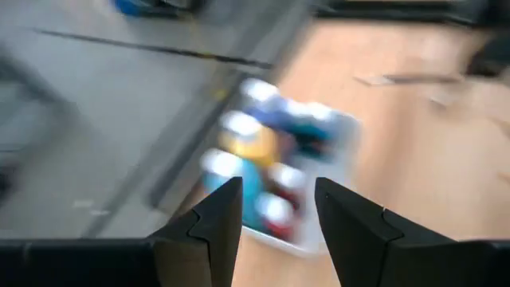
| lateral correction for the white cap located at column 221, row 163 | Left |
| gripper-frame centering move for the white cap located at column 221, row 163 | Left 4.5 cm, then down 4.6 cm |
